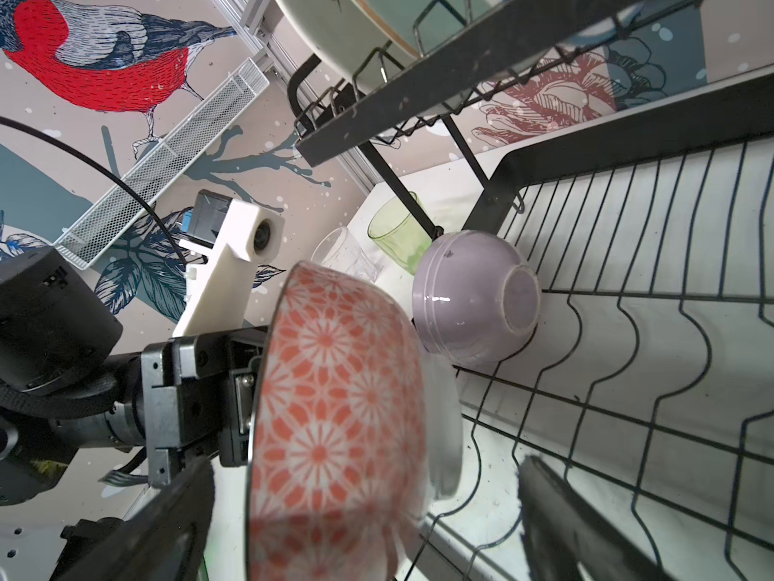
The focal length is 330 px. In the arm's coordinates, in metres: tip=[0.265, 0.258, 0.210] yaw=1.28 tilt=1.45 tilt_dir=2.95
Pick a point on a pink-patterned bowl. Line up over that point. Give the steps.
Pink-patterned bowl: pixel (337, 493)
Going straight down, the gripper lands: below the picture
Offset right in the picture ~ 0.006 m
Offset up in the picture ~ -0.012 m, ignoring height (the point only appears above the landing spot because of the viewpoint)
Picture right, in the arm's axes = (cos(yaw), sin(yaw)) = (cos(1.28), sin(1.28)) = (0.287, 0.958)
Picture up, in the arm's axes = (-sin(yaw), cos(yaw)) = (-0.958, 0.287)
Move = offset right * picture right + offset up * picture up = 0.006 * (0.287, 0.958) + (-0.012) * (-0.958, 0.287) = (0.013, 0.002) m
New position = tip + move = (0.265, 0.258) + (0.013, 0.002) = (0.278, 0.260) m
Length of the move = sqrt(0.013**2 + 0.002**2) = 0.013 m
Lined up before the move (within 0.02 m)? 0.013 < 0.02, so yes
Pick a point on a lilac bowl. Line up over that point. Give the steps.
Lilac bowl: pixel (476, 285)
Going straight down, the gripper lands: below the picture
Offset right in the picture ~ 0.039 m
Offset up in the picture ~ 0.148 m
Picture right, in the arm's axes = (cos(yaw), sin(yaw)) = (cos(1.28), sin(1.28)) = (0.287, 0.958)
Picture up, in the arm's axes = (-sin(yaw), cos(yaw)) = (-0.958, 0.287)
Move = offset right * picture right + offset up * picture up = 0.039 * (0.287, 0.958) + 0.148 * (-0.958, 0.287) = (-0.131, 0.080) m
New position = tip + move = (0.265, 0.258) + (-0.131, 0.080) = (0.134, 0.338) m
Length of the move = sqrt((-0.131)**2 + 0.080**2) = 0.153 m
Lined up before the move (within 0.02 m)? 0.153 >= 0.02, so no
